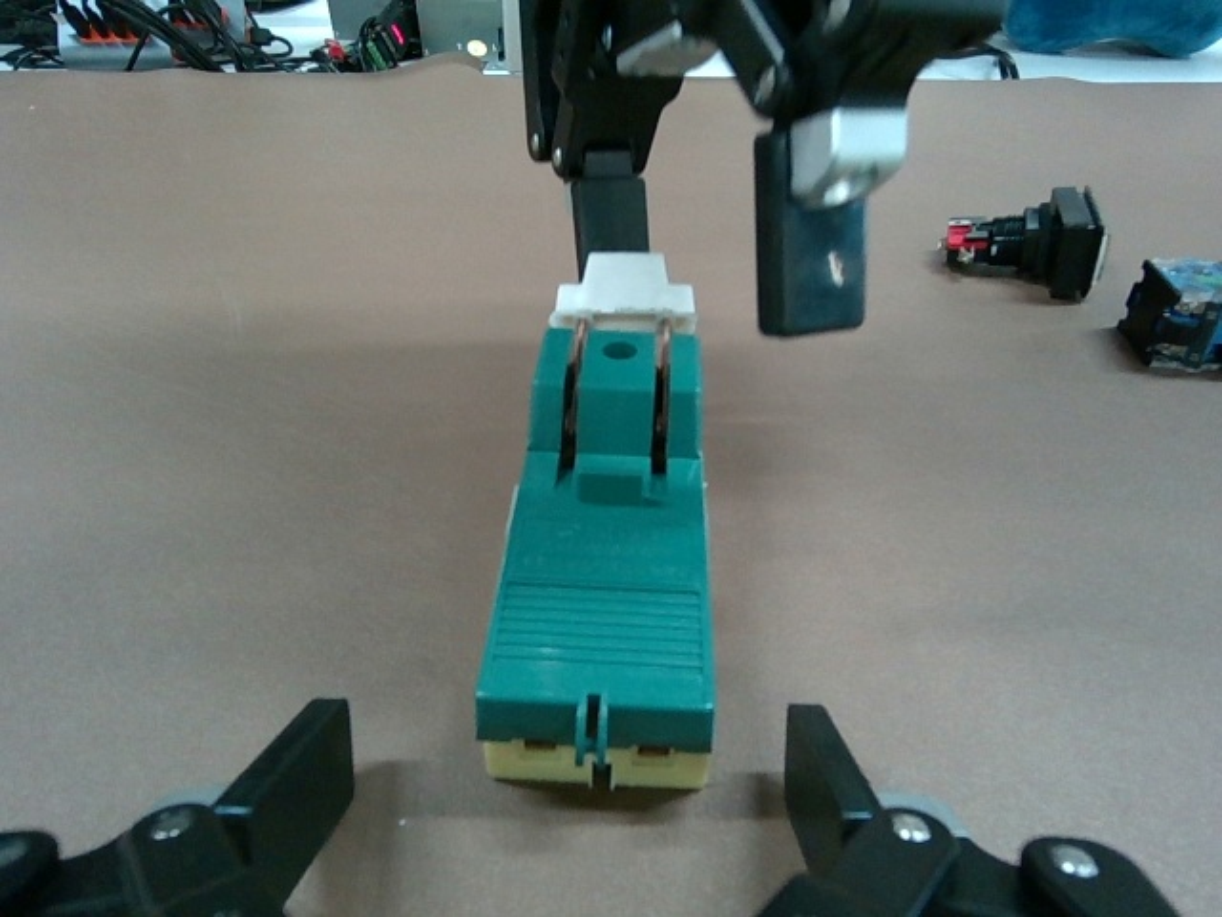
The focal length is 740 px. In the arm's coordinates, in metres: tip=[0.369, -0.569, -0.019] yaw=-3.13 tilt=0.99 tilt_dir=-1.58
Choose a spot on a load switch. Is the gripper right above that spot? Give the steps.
Load switch: at (602, 575)
Going straight down, the gripper lands at: (570, 746)
Offset right in the picture ~ 0.007 m
Offset up in the picture ~ 0.016 m
Picture right, in the arm's axes = (cos(yaw), sin(yaw)) = (cos(-3.13), sin(-3.13)) = (-1.000, -0.012)
Picture up, in the arm's axes = (-sin(yaw), cos(yaw)) = (0.012, -1.000)
Move = offset right * picture right + offset up * picture up = 0.007 * (-1.000, -0.012) + 0.016 * (0.012, -1.000) = (-0.007, -0.016) m
Target = tip + move = (0.369, -0.569) + (-0.007, -0.016) = (0.362, -0.585) m
Distance to move = sqrt((-0.007)**2 + (-0.016)**2) = 0.017 m
Lined up (within 0.02 m)? 0.017 < 0.02, so yes
